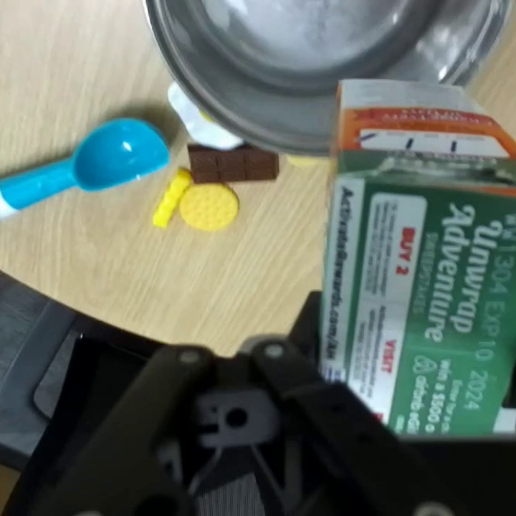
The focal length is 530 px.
Project the centers of the blue scoop at pixel x=121, y=153 and the yellow disc at pixel x=207, y=206 onto the image's horizontal axis. Which end of the resulting interval, left or right, comes from the yellow disc at pixel x=207, y=206?
[A] right [B] left
Answer: A
A puck slides from the blue scoop at pixel x=121, y=153 horizontally toward the left border of the image. Will it go over the image's central vertical line?
[A] no [B] yes
Answer: A
Would a person facing the camera need to reach to their right to get the box at pixel x=446, y=203?
[A] yes [B] no
Answer: B
